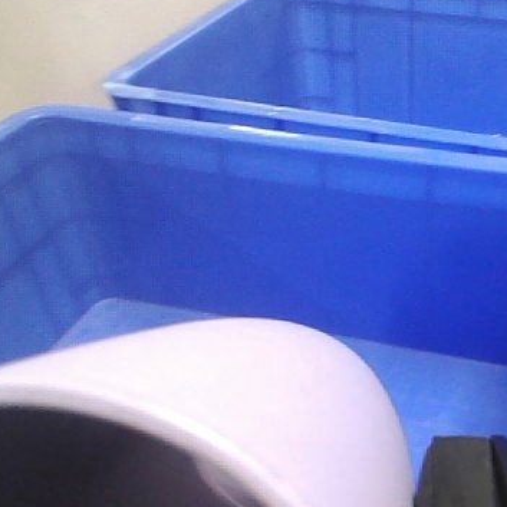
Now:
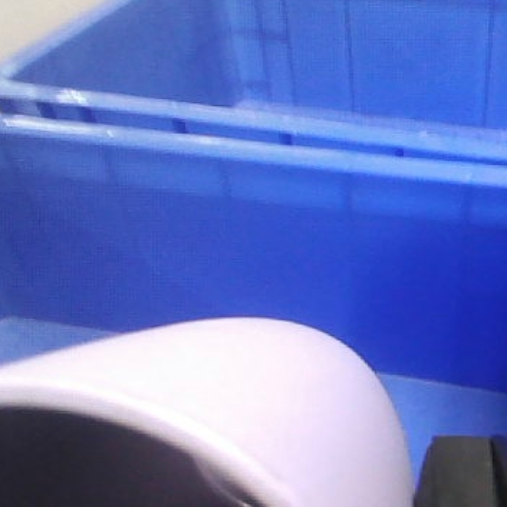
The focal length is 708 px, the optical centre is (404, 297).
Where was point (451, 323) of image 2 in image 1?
out of view
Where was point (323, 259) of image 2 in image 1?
[401, 245]
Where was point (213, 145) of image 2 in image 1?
[312, 141]
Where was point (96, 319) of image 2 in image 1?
[188, 298]
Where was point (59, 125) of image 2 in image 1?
[177, 121]
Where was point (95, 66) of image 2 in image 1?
[191, 75]
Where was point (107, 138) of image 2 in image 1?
[219, 133]
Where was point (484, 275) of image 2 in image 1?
out of view
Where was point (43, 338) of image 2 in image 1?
[140, 314]
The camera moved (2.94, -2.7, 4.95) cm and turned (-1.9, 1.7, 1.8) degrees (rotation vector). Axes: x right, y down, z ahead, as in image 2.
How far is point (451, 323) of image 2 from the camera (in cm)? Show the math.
Same point in image 1: out of view, so can't triangulate
Estimated depth: about 42.2 cm
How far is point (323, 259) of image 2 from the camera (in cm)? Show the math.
Same point in image 1: (401, 245)
Lens distortion: small
With the camera's turn undone = (401, 245) rotated by (1.9, -1.7, -1.8) degrees = (378, 222)
Shift in x = 378 - 323 = 55 px
Pixels from centre = 378 - 404 = -26 px
Depth = (focal length * move right - pixels from centre * move ahead) / shift = (708 * 2.94 - (-26) * 4.95) / 55 = (2081.52 - (-128.7)) / 55 = 2210.22 / 55 = 40.2 cm
